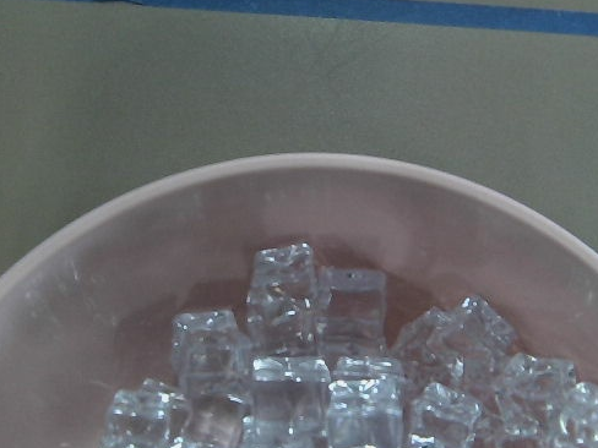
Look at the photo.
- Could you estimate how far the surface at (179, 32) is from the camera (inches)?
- Roughly 9.4 in
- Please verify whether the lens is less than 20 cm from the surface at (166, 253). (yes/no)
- Yes
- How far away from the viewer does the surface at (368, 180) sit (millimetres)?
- Roughly 136 mm
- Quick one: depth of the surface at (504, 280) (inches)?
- Roughly 6.3 in
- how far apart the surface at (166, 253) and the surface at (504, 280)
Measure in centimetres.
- Roughly 9.5 cm
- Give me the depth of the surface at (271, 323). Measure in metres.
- Roughly 0.188 m
